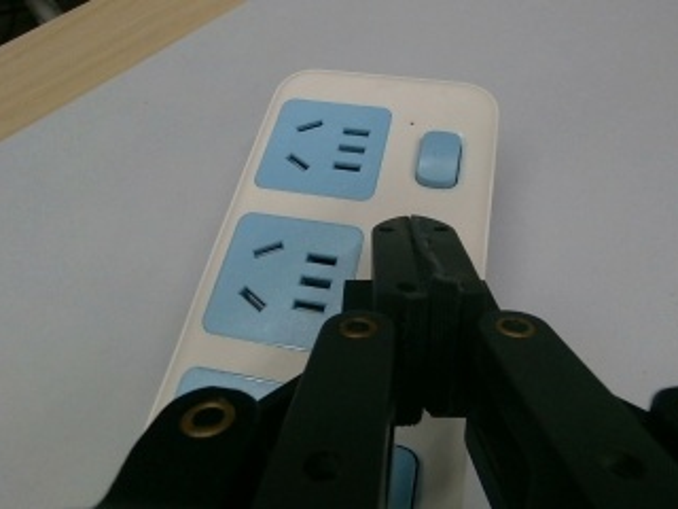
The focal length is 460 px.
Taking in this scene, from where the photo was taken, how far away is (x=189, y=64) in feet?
0.658

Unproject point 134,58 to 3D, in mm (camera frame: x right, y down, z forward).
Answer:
(-101, -98, 235)

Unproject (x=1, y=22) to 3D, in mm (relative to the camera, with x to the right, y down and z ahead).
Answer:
(-890, -616, 1282)

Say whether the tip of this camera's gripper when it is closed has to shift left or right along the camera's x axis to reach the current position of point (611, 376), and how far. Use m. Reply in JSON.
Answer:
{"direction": "right", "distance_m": 0.056}

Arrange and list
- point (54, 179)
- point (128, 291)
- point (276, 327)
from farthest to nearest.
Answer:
point (54, 179) → point (128, 291) → point (276, 327)

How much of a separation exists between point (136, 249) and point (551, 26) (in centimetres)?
18.5

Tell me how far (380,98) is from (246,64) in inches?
3.26

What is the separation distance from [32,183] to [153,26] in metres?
0.114

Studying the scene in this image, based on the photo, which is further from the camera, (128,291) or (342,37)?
(342,37)

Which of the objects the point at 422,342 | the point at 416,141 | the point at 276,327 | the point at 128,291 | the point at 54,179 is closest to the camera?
the point at 422,342

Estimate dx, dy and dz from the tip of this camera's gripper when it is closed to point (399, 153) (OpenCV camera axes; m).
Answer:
(-0.002, -0.035, 0.017)

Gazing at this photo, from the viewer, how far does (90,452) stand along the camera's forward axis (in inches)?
5.18

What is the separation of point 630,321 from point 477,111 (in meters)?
0.076

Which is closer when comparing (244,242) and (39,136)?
(244,242)

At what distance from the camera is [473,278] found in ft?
0.262

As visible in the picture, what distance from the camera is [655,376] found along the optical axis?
119mm

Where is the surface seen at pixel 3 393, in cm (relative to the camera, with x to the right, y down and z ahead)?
(-9.9, 4.1, 14.3)

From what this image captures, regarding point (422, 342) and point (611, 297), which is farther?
point (611, 297)

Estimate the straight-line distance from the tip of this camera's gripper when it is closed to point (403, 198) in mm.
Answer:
24

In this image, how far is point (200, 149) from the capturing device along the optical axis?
17.8 centimetres

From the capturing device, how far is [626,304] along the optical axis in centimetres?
12.9

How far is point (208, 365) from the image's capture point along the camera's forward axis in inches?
4.24

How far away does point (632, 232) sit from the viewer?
139mm

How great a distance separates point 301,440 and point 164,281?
0.115 meters

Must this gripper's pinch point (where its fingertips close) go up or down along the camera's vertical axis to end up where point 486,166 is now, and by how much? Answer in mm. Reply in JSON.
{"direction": "up", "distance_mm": 31}

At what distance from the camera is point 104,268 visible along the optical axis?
0.522ft

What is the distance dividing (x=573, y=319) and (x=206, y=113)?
153 mm
